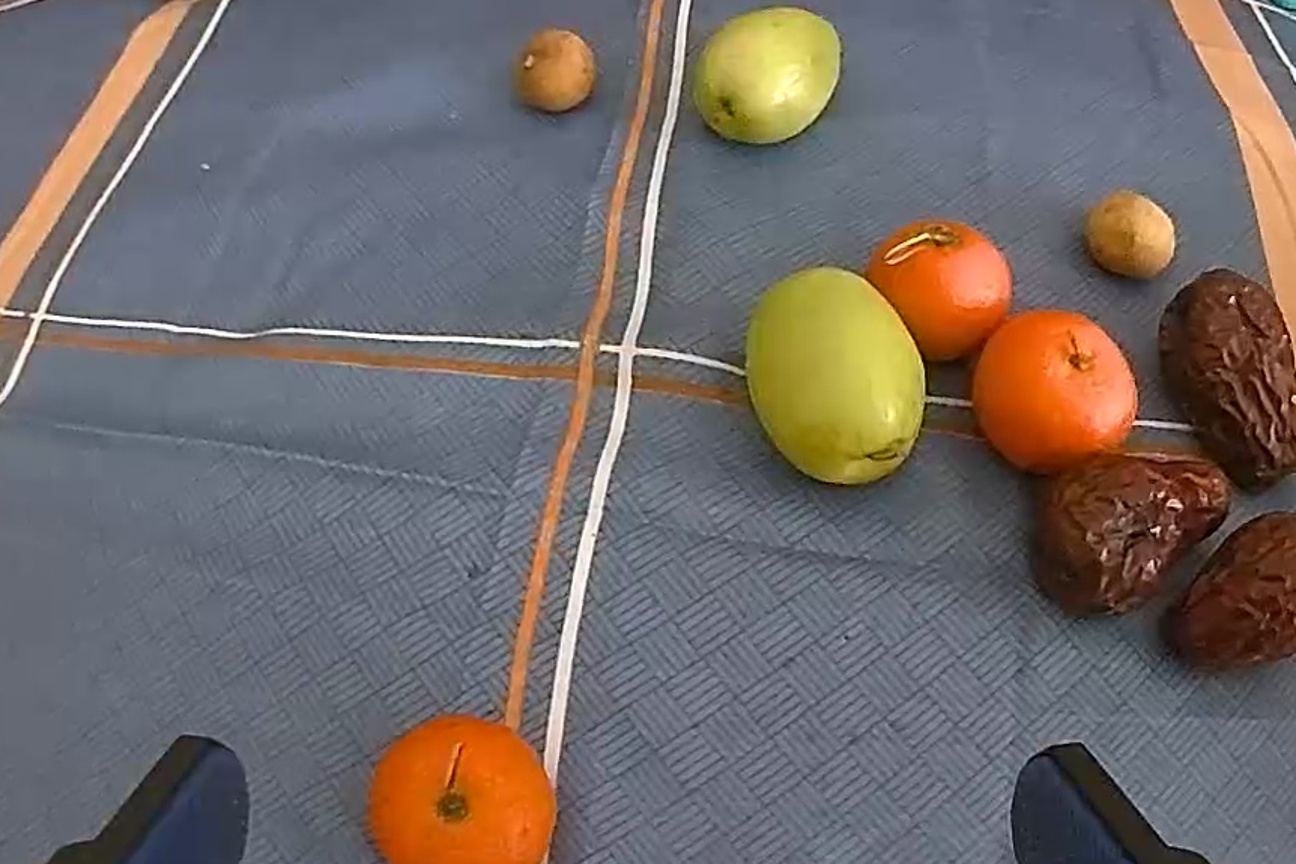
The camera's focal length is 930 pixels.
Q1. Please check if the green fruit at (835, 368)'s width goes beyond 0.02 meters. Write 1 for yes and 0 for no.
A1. 1

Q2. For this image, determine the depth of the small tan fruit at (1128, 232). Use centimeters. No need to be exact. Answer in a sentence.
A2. From the viewpoint of this photo, the small tan fruit at (1128, 232) is 22 centimeters away.

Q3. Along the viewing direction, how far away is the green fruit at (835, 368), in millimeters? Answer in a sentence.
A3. Seen from the camera, the green fruit at (835, 368) lies at a depth of 192 millimeters.

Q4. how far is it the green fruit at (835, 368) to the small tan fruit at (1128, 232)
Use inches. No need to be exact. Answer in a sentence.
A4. The direct distance between the green fruit at (835, 368) and the small tan fruit at (1128, 232) works out to 4 inches.

